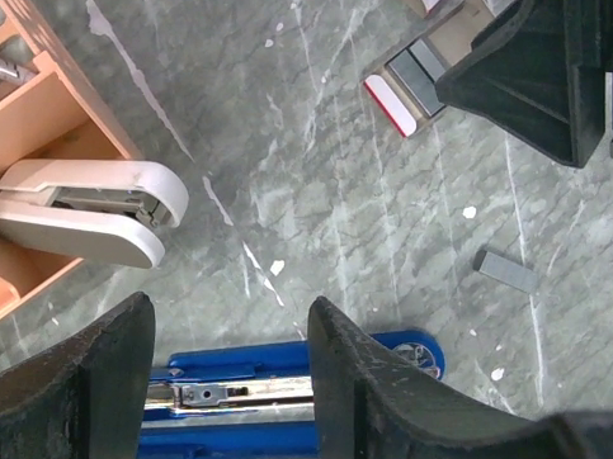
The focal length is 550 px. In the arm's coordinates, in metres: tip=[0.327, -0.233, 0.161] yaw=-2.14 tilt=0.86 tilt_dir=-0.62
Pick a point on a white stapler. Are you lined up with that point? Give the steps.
White stapler: pixel (76, 208)
Going straight down, the gripper lands at: (225, 262)
Gap right in the picture ≈ -0.067 m
Gap up in the picture ≈ 0.026 m
Picture right, in the arm's axes = (cos(yaw), sin(yaw)) = (cos(-2.14), sin(-2.14)) = (-0.539, -0.842)
Picture up, in the arm's axes = (-sin(yaw), cos(yaw)) = (0.842, -0.539)
Move = gap right × picture right + gap up × picture up = -0.067 × (-0.539, -0.842) + 0.026 × (0.842, -0.539) = (0.058, 0.042) m
New position = tip + move = (0.327, -0.233) + (0.058, 0.042) = (0.385, -0.191) m
Distance to move = √(0.058² + 0.042²) = 0.072 m
Lined up (within 0.02 m)? 0.072 ≥ 0.02, so no
